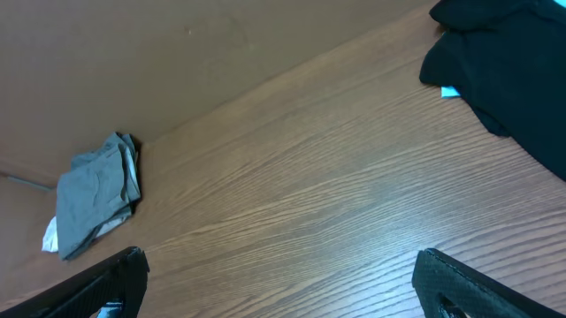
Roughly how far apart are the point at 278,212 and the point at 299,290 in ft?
0.485

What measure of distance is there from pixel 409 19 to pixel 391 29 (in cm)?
4.4

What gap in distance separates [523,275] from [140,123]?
901 mm

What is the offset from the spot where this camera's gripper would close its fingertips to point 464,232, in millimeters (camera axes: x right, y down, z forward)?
(260, 71, 306)

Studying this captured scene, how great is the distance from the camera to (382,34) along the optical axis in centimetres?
69.3

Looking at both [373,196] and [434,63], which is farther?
[434,63]

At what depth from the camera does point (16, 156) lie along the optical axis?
877mm

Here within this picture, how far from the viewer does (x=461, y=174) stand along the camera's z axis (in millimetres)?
443

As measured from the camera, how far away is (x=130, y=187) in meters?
0.751

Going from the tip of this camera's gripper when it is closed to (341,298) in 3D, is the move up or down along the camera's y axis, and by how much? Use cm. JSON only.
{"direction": "down", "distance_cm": 17.5}

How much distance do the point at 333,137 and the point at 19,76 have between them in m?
0.742

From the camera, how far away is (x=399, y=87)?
0.586 m

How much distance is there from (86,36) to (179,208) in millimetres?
434

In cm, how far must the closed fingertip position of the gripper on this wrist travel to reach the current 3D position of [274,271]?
43.1

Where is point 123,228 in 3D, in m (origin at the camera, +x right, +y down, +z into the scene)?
(-0.406, 0.183, 0.737)

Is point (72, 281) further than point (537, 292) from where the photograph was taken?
No

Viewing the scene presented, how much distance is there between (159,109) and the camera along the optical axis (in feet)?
2.666

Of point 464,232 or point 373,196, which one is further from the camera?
point 373,196

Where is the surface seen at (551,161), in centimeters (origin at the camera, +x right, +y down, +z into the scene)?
(37.0, 0.5, 38.9)

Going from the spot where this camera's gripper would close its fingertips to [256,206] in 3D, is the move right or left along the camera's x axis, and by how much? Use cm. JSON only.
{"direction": "left", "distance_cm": 4.8}

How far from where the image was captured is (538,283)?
0.340 metres

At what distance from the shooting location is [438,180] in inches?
17.85

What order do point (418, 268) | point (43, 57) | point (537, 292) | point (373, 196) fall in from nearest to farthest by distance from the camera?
point (418, 268), point (537, 292), point (373, 196), point (43, 57)

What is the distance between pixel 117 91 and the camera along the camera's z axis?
744mm

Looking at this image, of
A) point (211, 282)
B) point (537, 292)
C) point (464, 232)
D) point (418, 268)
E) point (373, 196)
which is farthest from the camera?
point (211, 282)

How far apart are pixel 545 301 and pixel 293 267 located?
0.324 metres

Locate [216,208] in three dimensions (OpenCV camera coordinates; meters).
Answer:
(-0.141, 0.111, 0.631)
